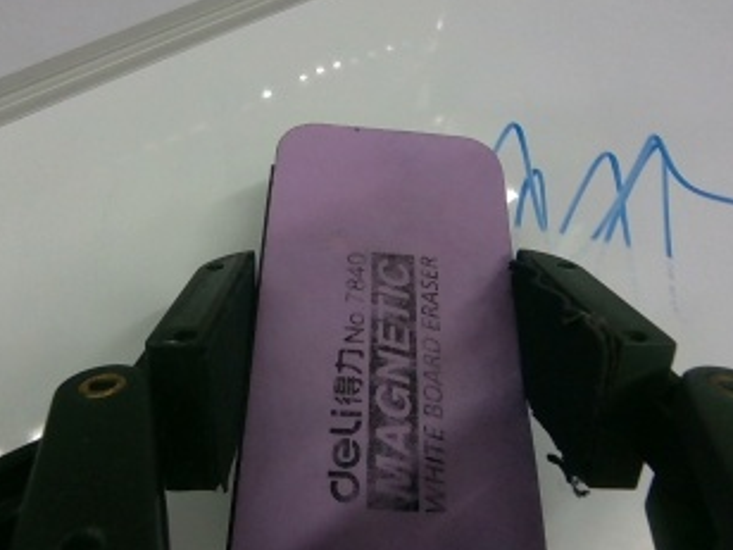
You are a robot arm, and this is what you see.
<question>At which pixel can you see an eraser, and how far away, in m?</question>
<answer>x=386, y=346, 0.08 m</answer>
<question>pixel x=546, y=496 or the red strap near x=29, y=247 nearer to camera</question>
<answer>can't see any red strap</answer>
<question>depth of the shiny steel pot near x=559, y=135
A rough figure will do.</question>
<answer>no shiny steel pot in view</answer>
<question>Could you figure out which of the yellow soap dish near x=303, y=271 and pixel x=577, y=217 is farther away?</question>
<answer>yellow soap dish not visible</answer>
